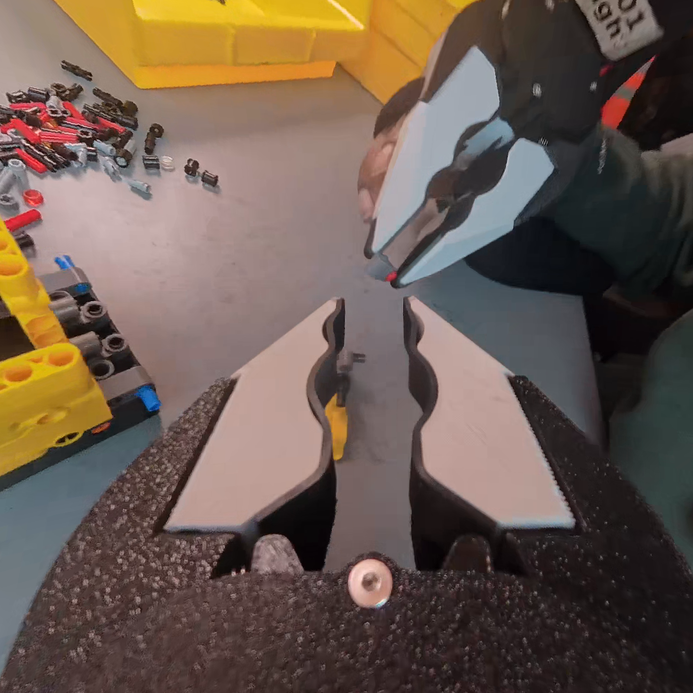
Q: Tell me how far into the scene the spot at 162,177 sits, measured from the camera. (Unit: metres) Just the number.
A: 0.238
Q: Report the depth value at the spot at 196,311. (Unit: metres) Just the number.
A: 0.199
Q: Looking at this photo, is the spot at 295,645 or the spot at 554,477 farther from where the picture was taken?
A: spot at 554,477
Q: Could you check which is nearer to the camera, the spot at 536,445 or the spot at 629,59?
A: spot at 536,445
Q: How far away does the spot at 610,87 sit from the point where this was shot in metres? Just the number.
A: 0.183
